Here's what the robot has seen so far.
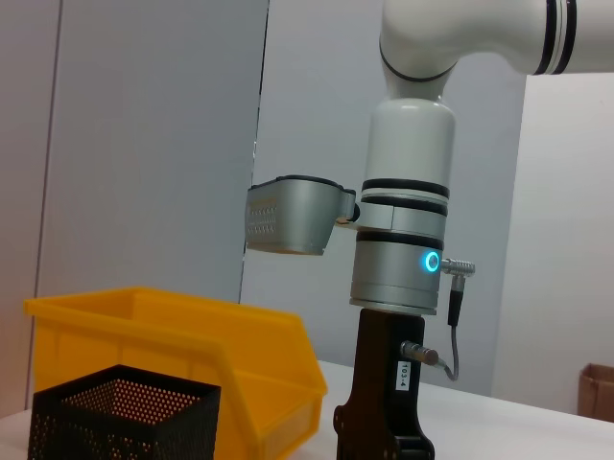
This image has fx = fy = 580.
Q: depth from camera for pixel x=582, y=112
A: About 2.49 m from the camera.
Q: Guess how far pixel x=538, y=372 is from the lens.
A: 2.61 m from the camera.
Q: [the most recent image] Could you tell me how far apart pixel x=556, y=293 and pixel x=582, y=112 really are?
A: I'd say 0.78 m.
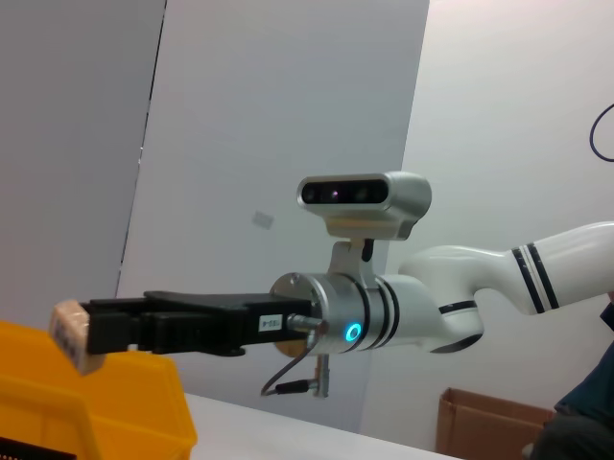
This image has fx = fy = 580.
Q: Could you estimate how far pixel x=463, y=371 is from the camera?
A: 2.75 m, roughly.
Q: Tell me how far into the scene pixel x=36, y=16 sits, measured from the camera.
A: Looks like 0.64 m.
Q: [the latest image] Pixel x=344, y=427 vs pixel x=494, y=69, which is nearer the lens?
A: Going with pixel x=344, y=427.
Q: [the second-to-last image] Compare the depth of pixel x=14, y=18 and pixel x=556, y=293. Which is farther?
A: Farther: pixel x=556, y=293
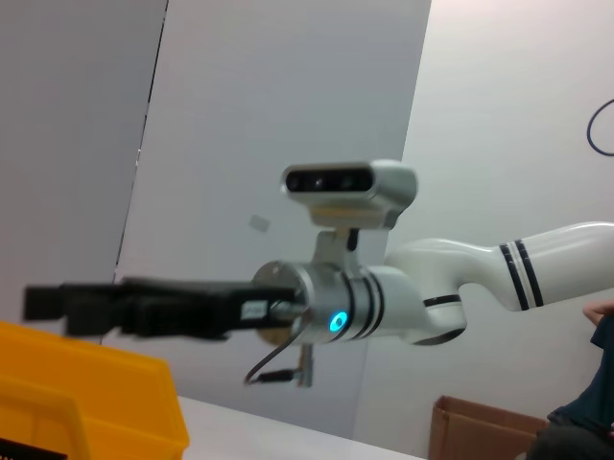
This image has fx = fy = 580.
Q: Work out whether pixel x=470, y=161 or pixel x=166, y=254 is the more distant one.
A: Pixel x=470, y=161 lies farther out.
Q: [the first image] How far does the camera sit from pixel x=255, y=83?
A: Maybe 0.93 m.
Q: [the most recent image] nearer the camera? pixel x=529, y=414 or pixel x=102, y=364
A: That would be pixel x=102, y=364.
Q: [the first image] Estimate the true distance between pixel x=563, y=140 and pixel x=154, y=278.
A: The distance is about 2.26 m.
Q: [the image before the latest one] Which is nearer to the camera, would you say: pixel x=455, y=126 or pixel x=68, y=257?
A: Pixel x=68, y=257.
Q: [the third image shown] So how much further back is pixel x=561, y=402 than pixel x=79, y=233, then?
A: The gap is 1.97 m.
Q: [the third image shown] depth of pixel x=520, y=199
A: Pixel x=520, y=199 sits about 2.53 m away.
